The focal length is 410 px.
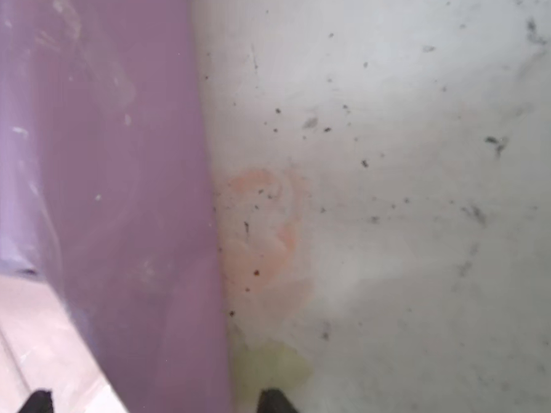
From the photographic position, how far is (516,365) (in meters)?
0.117

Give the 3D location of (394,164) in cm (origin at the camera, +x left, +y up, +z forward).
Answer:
(-3.0, 1.1, 12.5)

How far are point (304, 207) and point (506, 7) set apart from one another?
0.222 feet

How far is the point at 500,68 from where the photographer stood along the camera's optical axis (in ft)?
0.396

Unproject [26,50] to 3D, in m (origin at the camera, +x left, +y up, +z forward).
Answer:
(0.050, 0.029, 0.072)

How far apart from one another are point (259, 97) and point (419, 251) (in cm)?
6.0

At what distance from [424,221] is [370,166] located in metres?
0.018

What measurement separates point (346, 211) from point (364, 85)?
3.4cm

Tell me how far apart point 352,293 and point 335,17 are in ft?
0.246

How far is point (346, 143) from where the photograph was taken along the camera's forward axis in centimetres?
12.8

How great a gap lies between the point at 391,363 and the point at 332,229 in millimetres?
35

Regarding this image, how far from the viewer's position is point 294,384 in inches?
5.04

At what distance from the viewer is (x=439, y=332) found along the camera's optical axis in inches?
4.76

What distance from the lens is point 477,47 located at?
0.122 meters

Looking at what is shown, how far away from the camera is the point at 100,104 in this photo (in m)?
0.089

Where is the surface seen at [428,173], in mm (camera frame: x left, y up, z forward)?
(-37, 8, 123)

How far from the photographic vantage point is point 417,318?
12.2 cm

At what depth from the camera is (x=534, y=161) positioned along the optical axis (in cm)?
11.8
